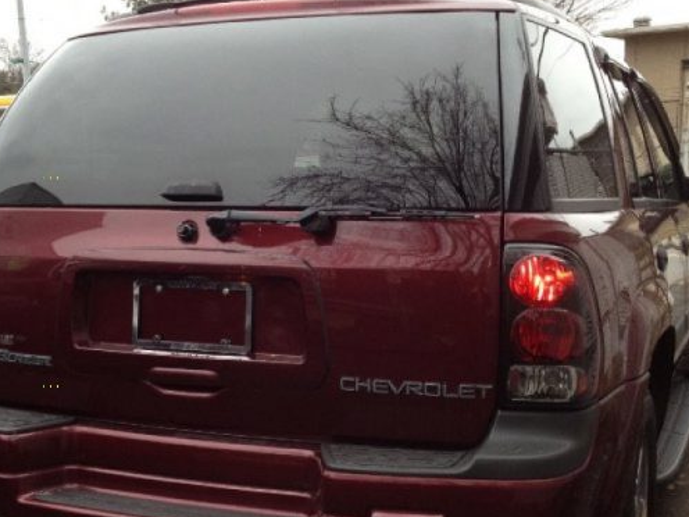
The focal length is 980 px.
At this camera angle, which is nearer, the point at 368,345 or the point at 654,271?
the point at 368,345

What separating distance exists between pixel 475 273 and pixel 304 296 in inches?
16.1

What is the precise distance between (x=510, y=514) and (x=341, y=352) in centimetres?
54

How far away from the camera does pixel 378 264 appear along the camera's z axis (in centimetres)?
230

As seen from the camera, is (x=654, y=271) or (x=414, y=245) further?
(x=654, y=271)

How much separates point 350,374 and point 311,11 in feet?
3.27

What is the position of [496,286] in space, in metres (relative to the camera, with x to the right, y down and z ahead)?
(0.35, 0.07, 2.25)

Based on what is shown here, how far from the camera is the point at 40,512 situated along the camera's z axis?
99.7 inches

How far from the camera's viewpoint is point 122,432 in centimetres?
254

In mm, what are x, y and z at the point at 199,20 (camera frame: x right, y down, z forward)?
(-407, -665, 2790)

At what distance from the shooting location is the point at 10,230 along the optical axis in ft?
8.79

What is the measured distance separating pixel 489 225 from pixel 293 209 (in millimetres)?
472

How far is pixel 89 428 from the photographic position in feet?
8.46

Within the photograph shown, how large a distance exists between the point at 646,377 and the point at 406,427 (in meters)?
0.83

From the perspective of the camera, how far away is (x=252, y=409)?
242cm

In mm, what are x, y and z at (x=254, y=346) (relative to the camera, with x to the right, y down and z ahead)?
(-221, 218, 2415)

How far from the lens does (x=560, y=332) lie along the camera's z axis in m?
2.24

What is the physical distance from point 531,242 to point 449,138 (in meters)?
0.32

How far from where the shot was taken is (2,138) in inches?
114

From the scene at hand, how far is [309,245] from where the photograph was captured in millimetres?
2346
